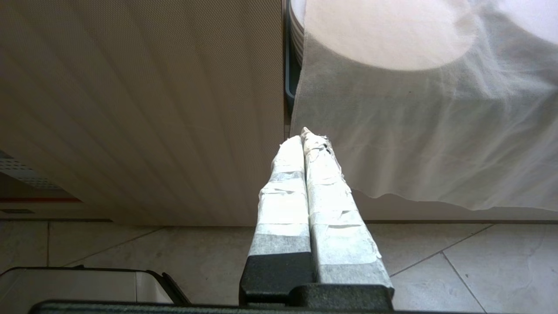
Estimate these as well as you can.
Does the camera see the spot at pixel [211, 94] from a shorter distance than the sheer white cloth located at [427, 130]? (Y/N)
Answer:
Y
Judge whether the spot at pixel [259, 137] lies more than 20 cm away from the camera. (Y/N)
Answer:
Y
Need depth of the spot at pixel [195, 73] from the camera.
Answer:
29.1 cm
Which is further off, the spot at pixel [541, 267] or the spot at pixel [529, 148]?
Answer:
The spot at pixel [541, 267]
